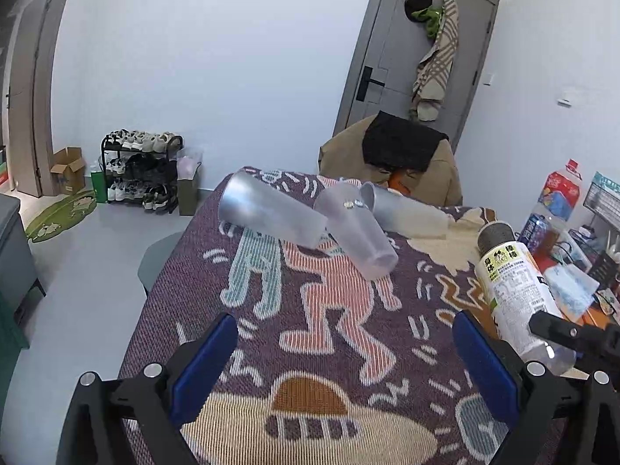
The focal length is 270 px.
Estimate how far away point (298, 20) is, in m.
1.22
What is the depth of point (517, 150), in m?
1.19
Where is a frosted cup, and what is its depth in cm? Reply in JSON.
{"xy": [250, 203], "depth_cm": 35.8}
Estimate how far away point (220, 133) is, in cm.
156.4
